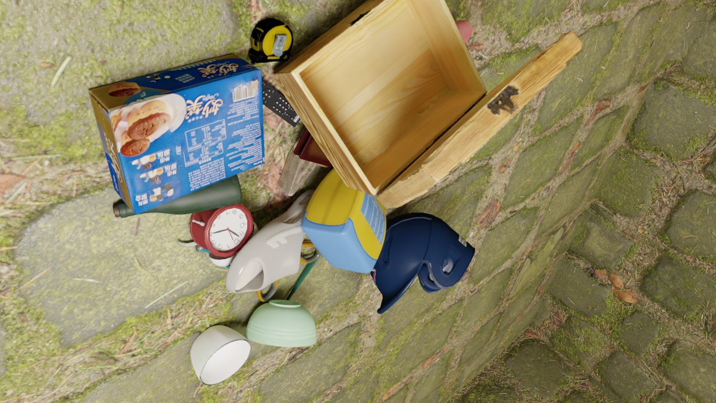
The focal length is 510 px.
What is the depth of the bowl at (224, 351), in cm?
101.6
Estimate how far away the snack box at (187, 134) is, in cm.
68.9
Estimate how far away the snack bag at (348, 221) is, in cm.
95.5
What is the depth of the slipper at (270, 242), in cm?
91.7
